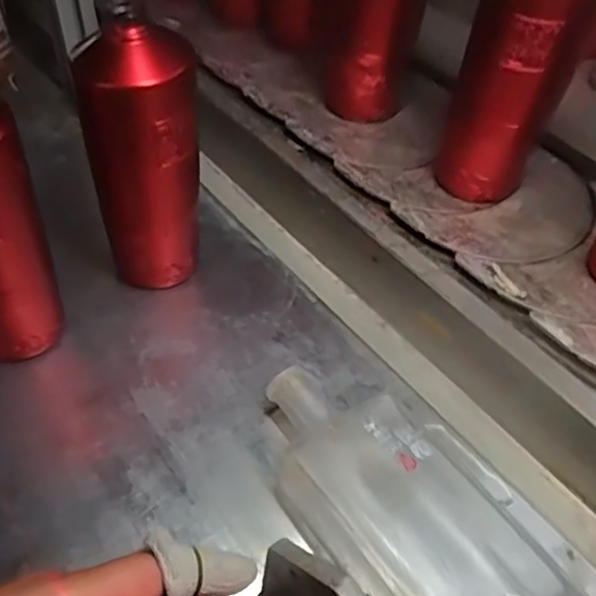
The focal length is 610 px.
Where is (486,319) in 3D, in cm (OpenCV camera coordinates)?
(13.8, 1.9, 47.9)

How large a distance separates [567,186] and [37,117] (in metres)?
0.56

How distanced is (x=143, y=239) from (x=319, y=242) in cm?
18.1

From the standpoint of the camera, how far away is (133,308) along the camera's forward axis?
0.50 m

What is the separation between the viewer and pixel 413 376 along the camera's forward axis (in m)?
0.52

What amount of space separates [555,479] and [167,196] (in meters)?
0.36

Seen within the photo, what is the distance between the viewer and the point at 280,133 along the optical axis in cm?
66.3

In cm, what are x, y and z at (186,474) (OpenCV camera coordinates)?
(-7.7, 12.2, 40.3)

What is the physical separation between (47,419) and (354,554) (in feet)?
0.76

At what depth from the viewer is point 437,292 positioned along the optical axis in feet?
1.60

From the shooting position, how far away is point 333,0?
696 mm

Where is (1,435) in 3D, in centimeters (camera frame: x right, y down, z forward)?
(-21.0, 9.6, 40.0)

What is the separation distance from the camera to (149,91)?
1.296 feet

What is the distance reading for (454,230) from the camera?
0.56 m

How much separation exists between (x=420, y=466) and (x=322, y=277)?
10.29 inches

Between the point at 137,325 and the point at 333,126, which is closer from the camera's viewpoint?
the point at 137,325

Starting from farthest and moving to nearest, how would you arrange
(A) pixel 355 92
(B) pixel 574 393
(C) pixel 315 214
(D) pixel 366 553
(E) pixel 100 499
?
(A) pixel 355 92
(C) pixel 315 214
(B) pixel 574 393
(E) pixel 100 499
(D) pixel 366 553

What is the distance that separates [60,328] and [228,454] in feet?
0.57

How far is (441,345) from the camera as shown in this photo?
50.7 cm

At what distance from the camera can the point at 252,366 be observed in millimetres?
474

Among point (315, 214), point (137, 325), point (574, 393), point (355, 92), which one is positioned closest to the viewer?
point (574, 393)

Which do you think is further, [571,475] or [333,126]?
[333,126]
